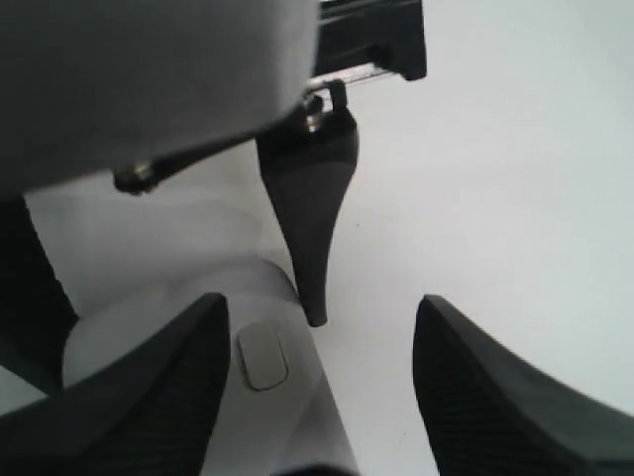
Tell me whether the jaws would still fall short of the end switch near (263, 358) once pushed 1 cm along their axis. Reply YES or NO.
YES
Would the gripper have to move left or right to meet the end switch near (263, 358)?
left
